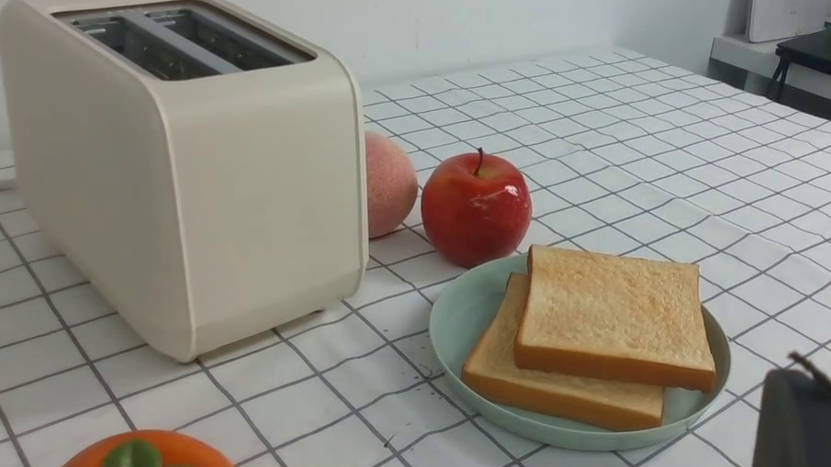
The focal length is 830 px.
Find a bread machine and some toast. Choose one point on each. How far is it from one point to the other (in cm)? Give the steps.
Bread machine: pixel (184, 111), depth ~ 38.5 cm
Toast: pixel (612, 322), depth ~ 47.7 cm
Gap across the image ~ 23.5 cm
Depth gap = 47.7 - 38.5 = 9.2 cm
Total distance = sqrt(gap across the image**2 + depth gap**2) = sqrt(23.5**2 + 9.2**2) = 25.2 cm
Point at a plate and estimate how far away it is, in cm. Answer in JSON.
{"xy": [466, 305], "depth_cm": 52.3}
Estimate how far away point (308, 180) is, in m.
0.446
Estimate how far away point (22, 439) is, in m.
0.390
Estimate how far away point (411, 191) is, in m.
0.599
